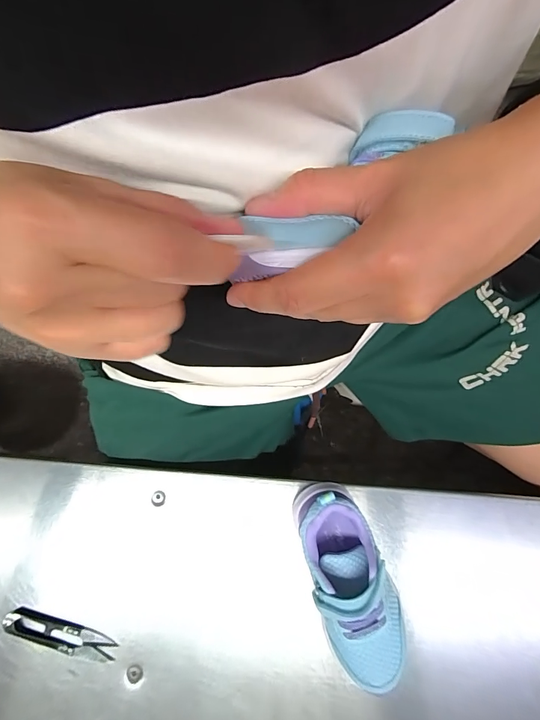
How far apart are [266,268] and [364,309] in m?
0.05

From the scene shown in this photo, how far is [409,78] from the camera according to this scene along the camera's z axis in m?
0.17

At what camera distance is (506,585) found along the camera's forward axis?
35.0 cm

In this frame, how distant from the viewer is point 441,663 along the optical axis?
1.149 ft

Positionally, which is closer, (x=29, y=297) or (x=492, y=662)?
(x=29, y=297)

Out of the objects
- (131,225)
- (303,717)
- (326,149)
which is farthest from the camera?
(303,717)

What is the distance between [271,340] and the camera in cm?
24.6

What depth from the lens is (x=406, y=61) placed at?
0.16 m

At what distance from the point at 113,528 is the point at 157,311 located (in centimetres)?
30.6

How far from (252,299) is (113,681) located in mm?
375

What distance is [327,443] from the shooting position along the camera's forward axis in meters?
1.07

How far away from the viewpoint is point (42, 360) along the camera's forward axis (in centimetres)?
114.0

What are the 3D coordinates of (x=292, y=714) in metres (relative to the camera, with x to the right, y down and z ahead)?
(0.020, 0.308, 0.325)

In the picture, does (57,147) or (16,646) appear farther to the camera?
(16,646)

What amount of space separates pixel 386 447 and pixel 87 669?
864 mm

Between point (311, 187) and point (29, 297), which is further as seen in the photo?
point (311, 187)

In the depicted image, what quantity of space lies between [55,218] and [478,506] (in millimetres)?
411

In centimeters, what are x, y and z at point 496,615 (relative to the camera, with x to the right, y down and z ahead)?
(21.0, 23.7, 34.7)

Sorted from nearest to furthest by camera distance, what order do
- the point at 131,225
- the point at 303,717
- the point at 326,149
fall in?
1. the point at 131,225
2. the point at 326,149
3. the point at 303,717

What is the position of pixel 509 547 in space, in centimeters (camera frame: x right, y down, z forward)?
(22.7, 17.7, 35.4)

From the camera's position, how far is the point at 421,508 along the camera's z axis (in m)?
0.36

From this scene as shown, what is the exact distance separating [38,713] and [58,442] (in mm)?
866

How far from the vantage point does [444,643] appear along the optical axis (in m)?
0.35
